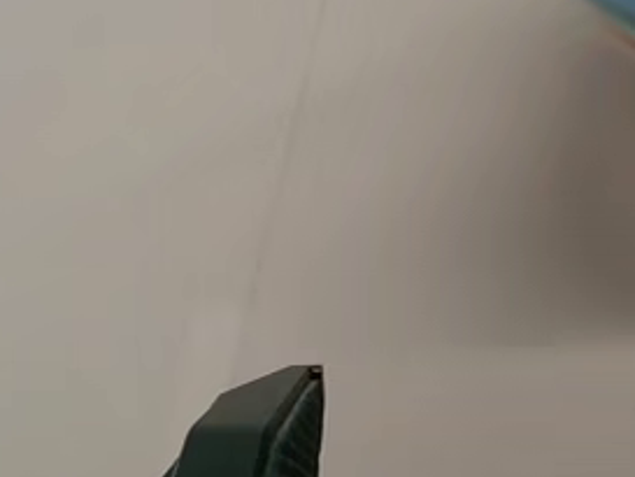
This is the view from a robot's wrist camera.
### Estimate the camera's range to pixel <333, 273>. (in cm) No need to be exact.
32 cm

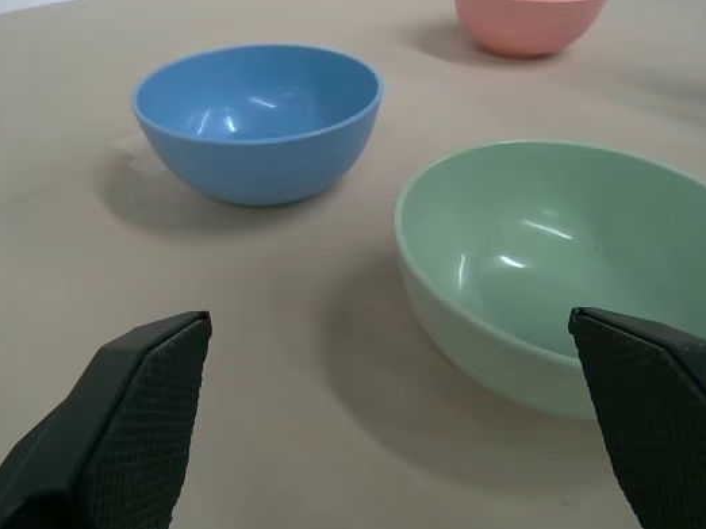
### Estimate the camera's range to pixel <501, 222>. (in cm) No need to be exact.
25 cm

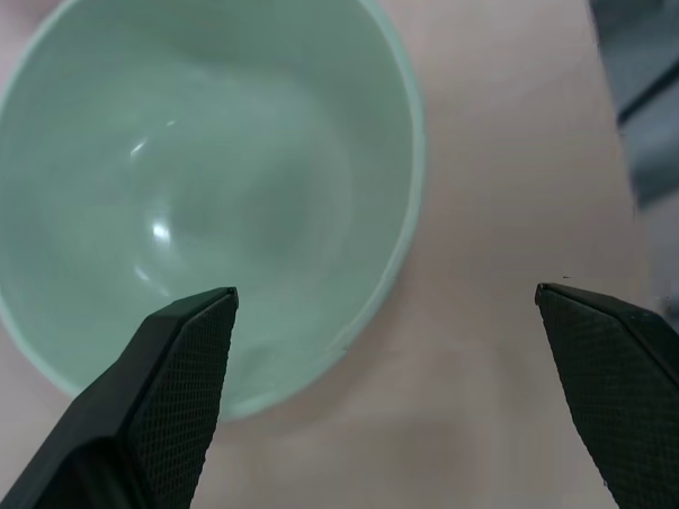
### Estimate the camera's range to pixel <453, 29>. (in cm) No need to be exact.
16 cm

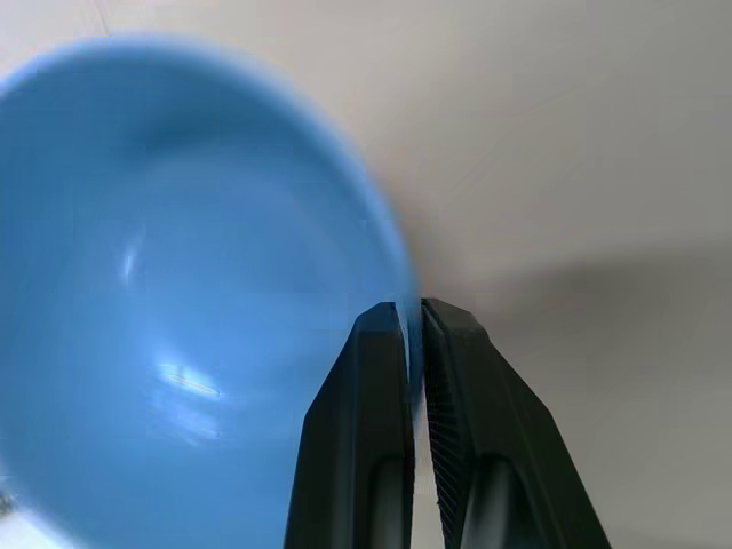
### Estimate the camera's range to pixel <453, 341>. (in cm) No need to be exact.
8 cm

